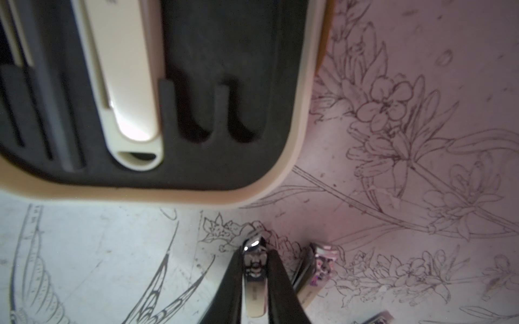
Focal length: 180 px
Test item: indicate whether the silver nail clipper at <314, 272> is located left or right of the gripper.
Right for the silver nail clipper at <314, 272>.

